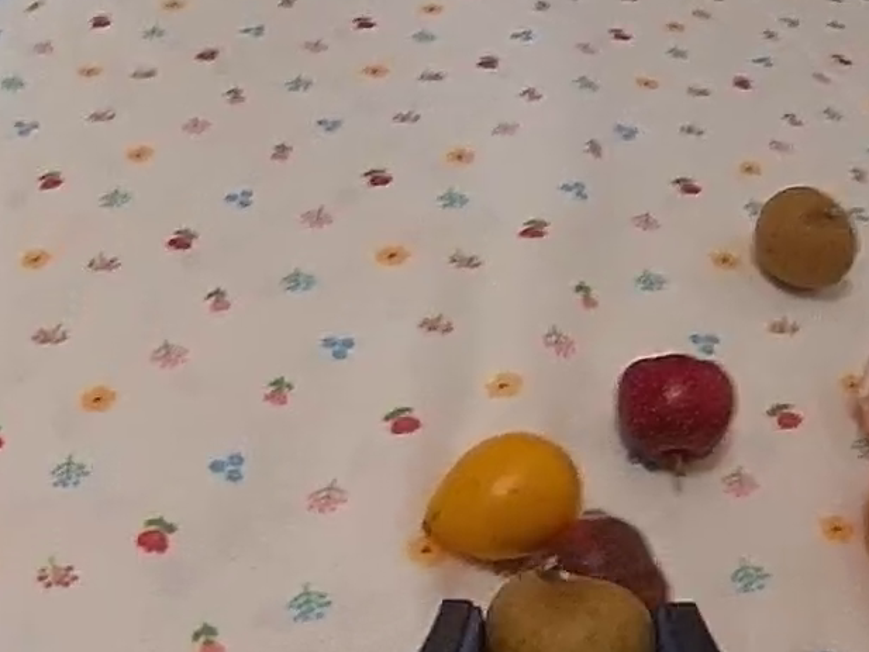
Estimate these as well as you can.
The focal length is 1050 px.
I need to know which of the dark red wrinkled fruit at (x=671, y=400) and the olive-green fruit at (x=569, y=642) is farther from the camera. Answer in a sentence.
Between the dark red wrinkled fruit at (x=671, y=400) and the olive-green fruit at (x=569, y=642), the object deeper in the scene is the dark red wrinkled fruit.
